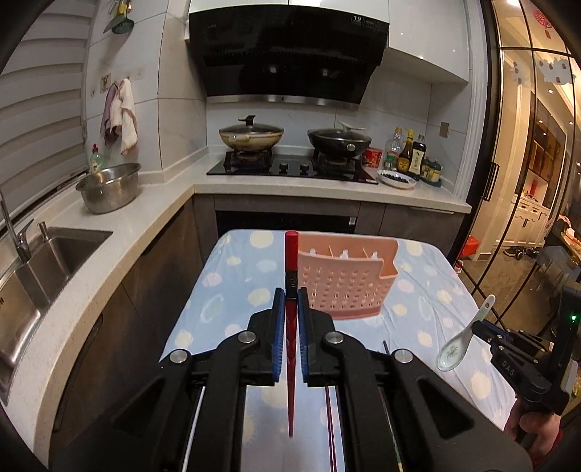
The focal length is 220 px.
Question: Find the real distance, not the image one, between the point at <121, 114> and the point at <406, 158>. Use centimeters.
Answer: 143.0 centimeters

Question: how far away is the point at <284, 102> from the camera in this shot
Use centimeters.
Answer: 114.7 centimeters

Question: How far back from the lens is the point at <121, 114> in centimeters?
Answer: 58.3 centimeters

